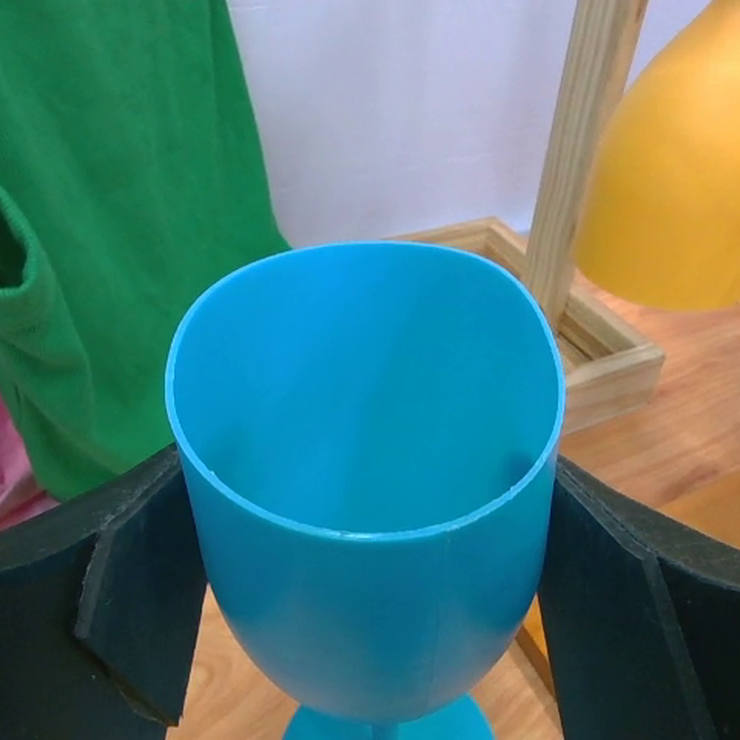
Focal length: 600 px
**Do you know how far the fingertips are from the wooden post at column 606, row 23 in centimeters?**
35.5cm.

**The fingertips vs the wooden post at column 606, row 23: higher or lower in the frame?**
Lower.

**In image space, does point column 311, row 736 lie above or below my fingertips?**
Below.

